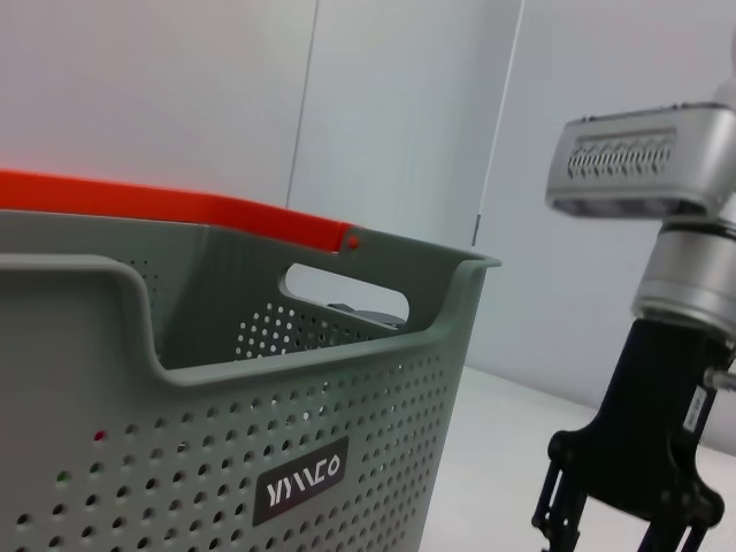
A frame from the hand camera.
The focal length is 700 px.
- point-to-point distance the surface at (114, 398)–the surface at (284, 303): 32.0 centimeters.
- direct distance the surface at (597, 313)–the surface at (308, 146): 45.0 centimeters.
- the surface at (497, 376) depth: 94.3 centimeters.
- closer to viewer the surface at (291, 439) vs the surface at (45, 454): The surface at (45, 454).
- deeper object, the surface at (114, 398) vs the surface at (284, 303): The surface at (284, 303).
- the surface at (597, 313) depth: 87.6 centimeters.
- the surface at (308, 146) camera range: 63.1 centimeters.
